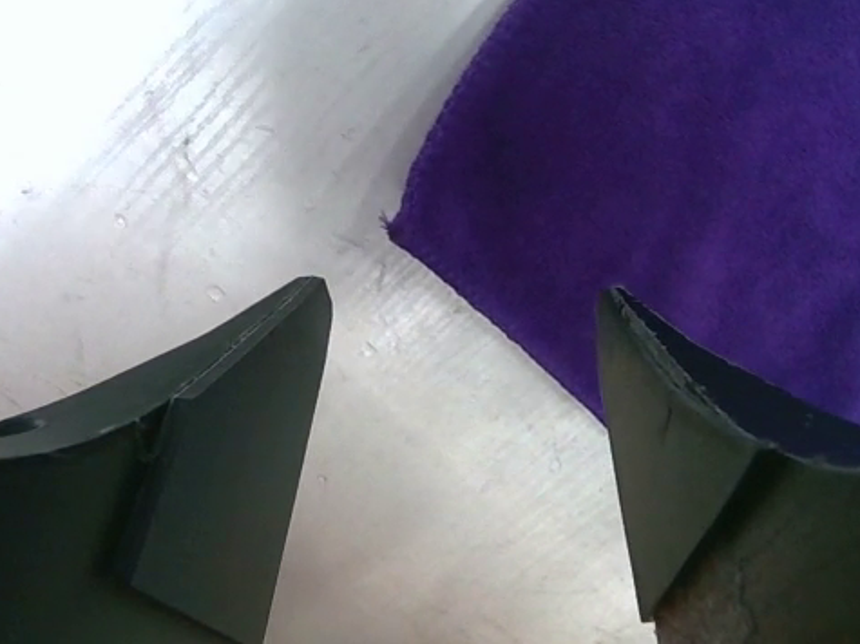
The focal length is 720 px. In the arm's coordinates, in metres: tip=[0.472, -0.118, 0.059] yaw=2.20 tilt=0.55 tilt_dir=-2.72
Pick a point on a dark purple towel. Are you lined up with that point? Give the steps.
Dark purple towel: at (766, 105)
Spot straight below the gripper: (448, 236)
Gap right in the picture ≈ 0.085 m
Gap up in the picture ≈ 0.031 m
Picture right, in the arm's axes = (cos(yaw), sin(yaw)) = (cos(2.20), sin(2.20)) = (-0.589, 0.808)
Picture up, in the arm's axes = (-sin(yaw), cos(yaw)) = (-0.808, -0.589)
Move = gap right * picture right + gap up * picture up = 0.085 * (-0.589, 0.808) + 0.031 * (-0.808, -0.589) = (-0.075, 0.050) m
Goal = tip + move = (0.472, -0.118) + (-0.075, 0.050) = (0.397, -0.068) m
Distance to move = sqrt((-0.075)^2 + 0.050^2) = 0.090 m
Lined up (within 0.02 m)? 0.090 >= 0.02, so no
